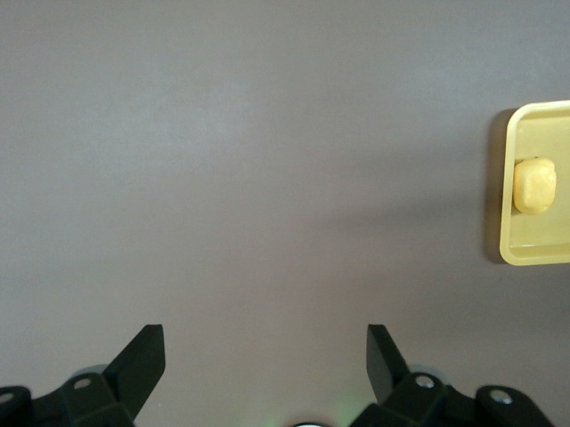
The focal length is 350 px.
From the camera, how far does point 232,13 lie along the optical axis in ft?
1.729

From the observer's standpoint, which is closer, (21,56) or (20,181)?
(21,56)

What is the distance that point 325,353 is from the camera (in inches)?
25.05

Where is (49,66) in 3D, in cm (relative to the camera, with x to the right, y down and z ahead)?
(-38.7, -24.6, 55.5)

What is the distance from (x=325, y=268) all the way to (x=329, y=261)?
1.4 centimetres

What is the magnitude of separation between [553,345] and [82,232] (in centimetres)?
86.5

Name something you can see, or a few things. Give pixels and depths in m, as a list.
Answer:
- potato (534,184): 0.534 m

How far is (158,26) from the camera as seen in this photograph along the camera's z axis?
535 millimetres

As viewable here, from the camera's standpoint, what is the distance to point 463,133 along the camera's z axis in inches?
21.52

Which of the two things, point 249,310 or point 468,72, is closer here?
point 468,72

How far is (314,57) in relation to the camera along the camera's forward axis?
53.4 centimetres

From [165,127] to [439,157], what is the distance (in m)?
0.450

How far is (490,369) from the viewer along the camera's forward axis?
627mm

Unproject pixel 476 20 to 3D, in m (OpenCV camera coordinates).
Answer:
(0.283, -0.296, 0.512)

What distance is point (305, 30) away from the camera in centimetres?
52.7

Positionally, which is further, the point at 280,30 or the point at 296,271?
the point at 296,271

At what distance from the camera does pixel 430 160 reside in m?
0.557

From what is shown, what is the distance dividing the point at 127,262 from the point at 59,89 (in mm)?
311
